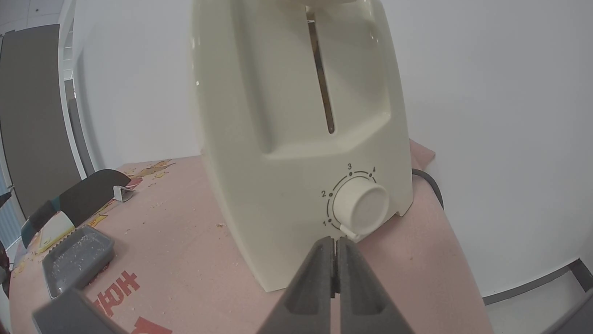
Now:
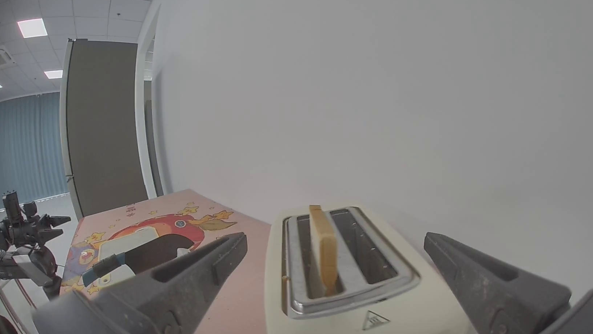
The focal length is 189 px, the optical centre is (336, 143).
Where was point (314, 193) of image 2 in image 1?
hidden
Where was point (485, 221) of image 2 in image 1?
[409, 76]
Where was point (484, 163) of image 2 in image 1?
[394, 23]
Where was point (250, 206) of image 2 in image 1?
[187, 142]
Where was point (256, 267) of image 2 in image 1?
[196, 176]
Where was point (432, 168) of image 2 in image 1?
hidden
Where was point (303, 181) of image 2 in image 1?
hidden
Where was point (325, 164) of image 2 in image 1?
hidden
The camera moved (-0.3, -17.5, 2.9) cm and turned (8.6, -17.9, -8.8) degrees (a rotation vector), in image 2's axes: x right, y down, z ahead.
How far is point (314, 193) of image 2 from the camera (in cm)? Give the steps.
In image 1: hidden, so can't triangulate
Depth by eye ≈ 40.9 cm
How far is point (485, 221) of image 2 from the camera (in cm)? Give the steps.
In image 1: (409, 76)
Lens distortion: too large to triangulate
Depth by eye ≈ 24.4 cm
